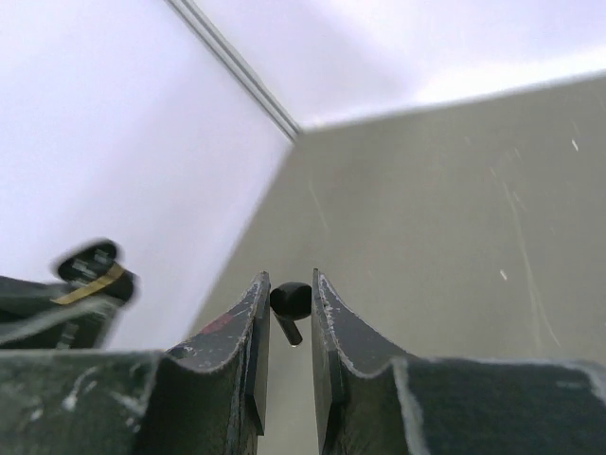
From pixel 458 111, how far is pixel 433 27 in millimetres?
132

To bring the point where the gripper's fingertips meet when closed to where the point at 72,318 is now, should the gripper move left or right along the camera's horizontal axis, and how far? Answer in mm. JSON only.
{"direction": "left", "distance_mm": 153}

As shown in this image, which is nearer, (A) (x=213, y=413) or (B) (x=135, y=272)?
(A) (x=213, y=413)

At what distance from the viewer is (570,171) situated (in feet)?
1.392

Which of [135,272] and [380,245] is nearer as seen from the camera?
[380,245]

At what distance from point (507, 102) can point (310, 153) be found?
387 millimetres

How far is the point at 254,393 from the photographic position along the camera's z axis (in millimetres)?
69

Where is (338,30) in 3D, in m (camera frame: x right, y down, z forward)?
(0.061, -0.343, 0.634)

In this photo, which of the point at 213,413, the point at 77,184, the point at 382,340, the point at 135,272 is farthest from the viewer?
the point at 135,272

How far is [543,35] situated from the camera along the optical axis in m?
0.500

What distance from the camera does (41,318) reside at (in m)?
0.249

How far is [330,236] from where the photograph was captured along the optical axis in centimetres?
61.1

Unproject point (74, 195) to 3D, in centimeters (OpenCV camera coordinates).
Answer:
(-38.3, -5.8, 61.6)

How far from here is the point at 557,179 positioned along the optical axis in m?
0.429

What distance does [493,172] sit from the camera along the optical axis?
488mm

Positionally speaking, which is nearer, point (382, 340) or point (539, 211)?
point (382, 340)

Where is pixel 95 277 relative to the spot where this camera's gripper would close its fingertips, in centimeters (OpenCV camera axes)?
(-14.0, 1.2, 10.5)

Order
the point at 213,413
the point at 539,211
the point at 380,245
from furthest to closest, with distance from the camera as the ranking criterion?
the point at 380,245 → the point at 539,211 → the point at 213,413

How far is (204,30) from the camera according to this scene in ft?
2.437

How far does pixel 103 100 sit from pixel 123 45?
0.107 metres

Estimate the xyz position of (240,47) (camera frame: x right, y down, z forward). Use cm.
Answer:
(-12.9, -38.0, 76.9)

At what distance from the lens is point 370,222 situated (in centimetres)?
57.5

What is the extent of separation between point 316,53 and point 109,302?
1.998 ft

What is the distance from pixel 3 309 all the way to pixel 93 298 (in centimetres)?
9.1

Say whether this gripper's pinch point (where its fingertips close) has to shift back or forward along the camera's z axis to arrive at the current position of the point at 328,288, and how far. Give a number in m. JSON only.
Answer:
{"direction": "back", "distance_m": 0.024}

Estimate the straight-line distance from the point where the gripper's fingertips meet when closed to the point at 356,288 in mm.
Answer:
384

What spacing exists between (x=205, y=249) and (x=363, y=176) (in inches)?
14.41
